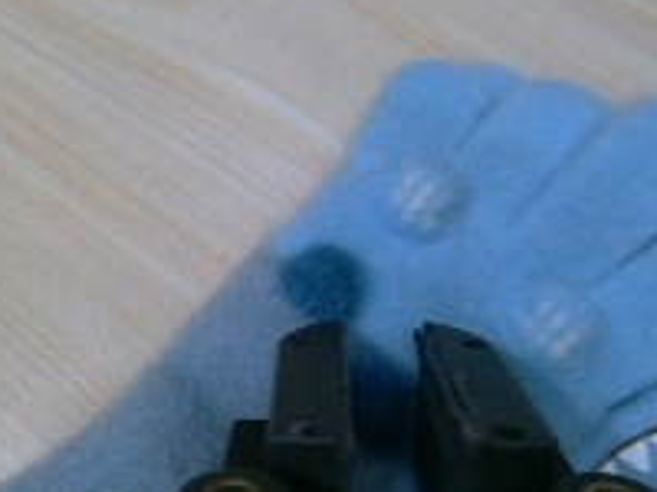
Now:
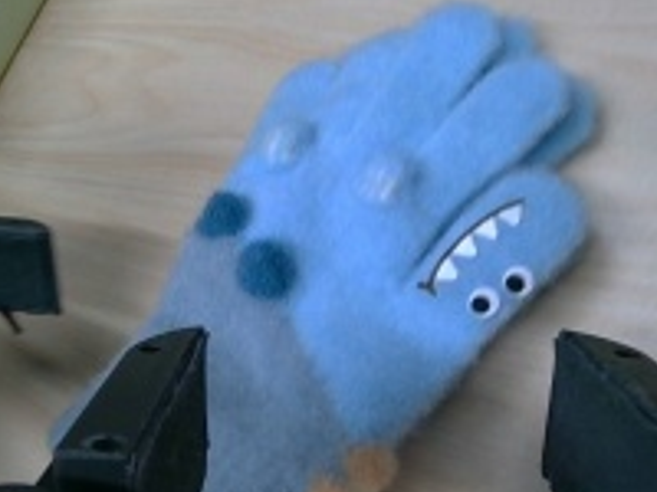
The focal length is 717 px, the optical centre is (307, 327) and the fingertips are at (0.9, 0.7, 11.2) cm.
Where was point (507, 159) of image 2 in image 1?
out of view
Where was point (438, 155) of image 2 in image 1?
[623, 313]
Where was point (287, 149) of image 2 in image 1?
[434, 212]
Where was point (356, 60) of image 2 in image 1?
[524, 106]
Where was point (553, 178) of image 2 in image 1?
out of view
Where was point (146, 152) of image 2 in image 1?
[131, 45]
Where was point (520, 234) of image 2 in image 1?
out of view
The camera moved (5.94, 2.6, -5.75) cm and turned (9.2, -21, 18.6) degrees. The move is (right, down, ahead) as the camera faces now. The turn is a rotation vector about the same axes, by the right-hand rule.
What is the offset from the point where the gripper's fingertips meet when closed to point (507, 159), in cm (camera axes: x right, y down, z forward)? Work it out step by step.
In image 1: out of view, so can't triangulate
Depth ≈ 14.6 cm
Right of the camera = (x - centre x) · depth / focal length = (507 - 307) · 14.6 / 717 = 4.1 cm
Down from the camera = (y - centre y) · depth / focal length = (159 - 327) · 14.6 / 717 = -3.4 cm
Offset = (right, down, depth) - fingertips = (4.1, -3.4, 14.6) - (0.9, 0.7, 11.2) = (3.2, -4.1, 3.4) cm
If I closed now, would that point be between the fingertips? no
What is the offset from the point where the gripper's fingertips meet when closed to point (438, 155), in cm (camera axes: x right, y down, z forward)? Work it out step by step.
In image 1: (623, 313)
Lens distortion: small
Corrected for the turn = (623, 313) rotated by (-9.2, 21, -18.6) degrees = (1003, 261)
Parallax in x = 1003 - 438 = 565 px
Pixels from centre = 1003 - 307 = 696 px
Depth = (focal length · move right - pixels from centre · move ahead) / parallax = (717 · 5.94 - 696 · (-5.75)) / 565 = (4258.98 - (-4002)) / 565 = 8260.98 / 565 = 14.6 cm
Right of the camera = (x - centre x) · depth / focal length = (438 - 307) · 14.6 / 717 = 2.7 cm
Down from the camera = (y - centre y) · depth / focal length = (155 - 327) · 14.6 / 717 = -3.5 cm
Offset = (right, down, depth) - fingertips = (2.7, -3.5, 14.6) - (0.9, 0.7, 11.2) = (1.8, -4.2, 3.4) cm
If I closed now, would that point be between the fingertips? no
